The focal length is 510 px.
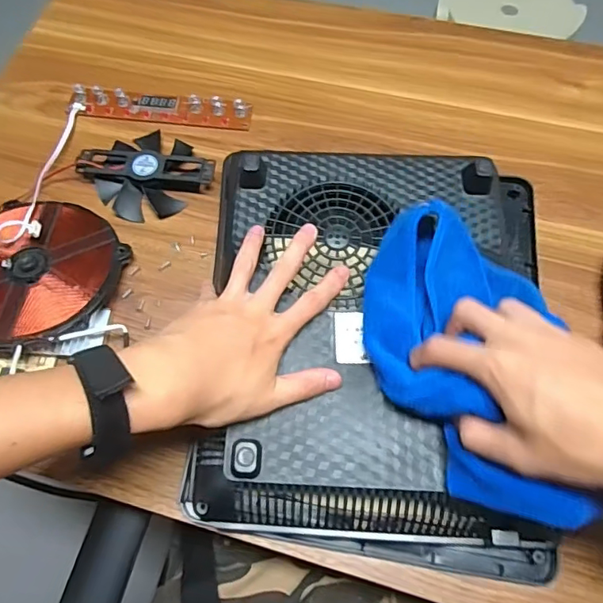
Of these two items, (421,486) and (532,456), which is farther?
(421,486)

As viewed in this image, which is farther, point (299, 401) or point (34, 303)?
point (34, 303)

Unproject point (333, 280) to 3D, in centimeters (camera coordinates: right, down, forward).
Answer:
(2.4, -1.8, 40.8)

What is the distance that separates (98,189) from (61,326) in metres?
0.16

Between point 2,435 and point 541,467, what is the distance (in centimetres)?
28.4

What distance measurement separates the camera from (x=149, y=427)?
0.30 meters

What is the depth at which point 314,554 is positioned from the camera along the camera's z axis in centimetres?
40.1

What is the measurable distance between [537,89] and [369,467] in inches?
18.00

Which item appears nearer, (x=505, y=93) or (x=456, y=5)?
(x=505, y=93)

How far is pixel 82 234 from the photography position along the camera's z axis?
0.47 meters

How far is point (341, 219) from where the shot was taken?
0.44 meters

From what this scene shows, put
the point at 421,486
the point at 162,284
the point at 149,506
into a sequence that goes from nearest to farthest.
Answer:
the point at 421,486 < the point at 149,506 < the point at 162,284

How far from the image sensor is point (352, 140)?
544 millimetres

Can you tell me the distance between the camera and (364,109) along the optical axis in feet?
1.85

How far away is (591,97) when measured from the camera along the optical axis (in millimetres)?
574

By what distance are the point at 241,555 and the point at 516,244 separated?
1.320ft

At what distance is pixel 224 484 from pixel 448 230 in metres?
0.24

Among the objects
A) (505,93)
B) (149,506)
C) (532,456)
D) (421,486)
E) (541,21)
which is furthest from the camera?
(541,21)

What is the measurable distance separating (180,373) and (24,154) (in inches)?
14.70

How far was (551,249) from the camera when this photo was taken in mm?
500

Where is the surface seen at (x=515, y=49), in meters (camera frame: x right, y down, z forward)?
(0.244, -0.290, 0.584)

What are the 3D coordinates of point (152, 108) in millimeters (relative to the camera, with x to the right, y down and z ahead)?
(-166, -215, 547)

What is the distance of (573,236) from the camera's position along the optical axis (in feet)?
1.65
